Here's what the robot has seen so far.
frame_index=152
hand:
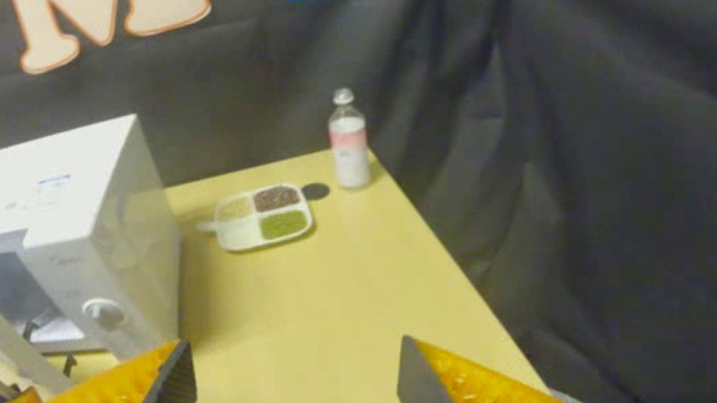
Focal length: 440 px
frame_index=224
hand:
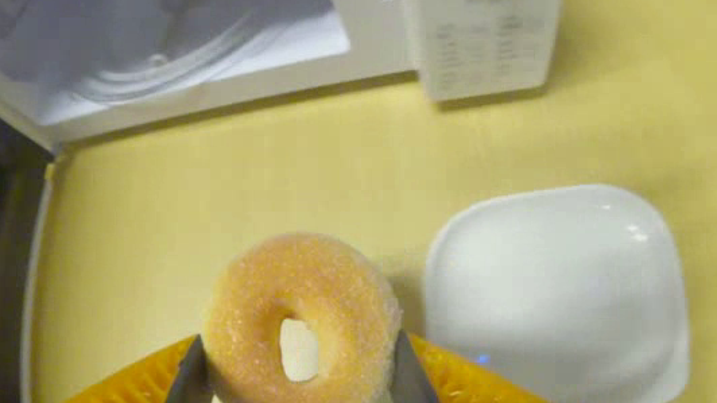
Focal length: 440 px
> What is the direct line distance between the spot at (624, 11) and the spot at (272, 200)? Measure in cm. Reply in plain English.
About 33.9 centimetres apart.
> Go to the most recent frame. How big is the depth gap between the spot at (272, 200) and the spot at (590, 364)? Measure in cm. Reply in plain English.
Around 8.4 centimetres, I think.
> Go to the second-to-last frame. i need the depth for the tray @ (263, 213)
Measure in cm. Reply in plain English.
That's 71.2 centimetres.
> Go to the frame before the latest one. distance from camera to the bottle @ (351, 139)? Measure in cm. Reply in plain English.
The depth is 69.2 centimetres.
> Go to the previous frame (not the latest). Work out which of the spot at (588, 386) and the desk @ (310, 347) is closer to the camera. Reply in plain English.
That would be the desk @ (310, 347).
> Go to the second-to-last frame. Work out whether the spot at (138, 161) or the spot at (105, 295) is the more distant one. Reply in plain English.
The spot at (138, 161) is farther.
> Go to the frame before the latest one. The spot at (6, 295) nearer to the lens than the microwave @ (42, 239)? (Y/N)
N
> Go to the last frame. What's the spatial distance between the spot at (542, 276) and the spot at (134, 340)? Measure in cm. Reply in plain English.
It comes to 26.8 centimetres.
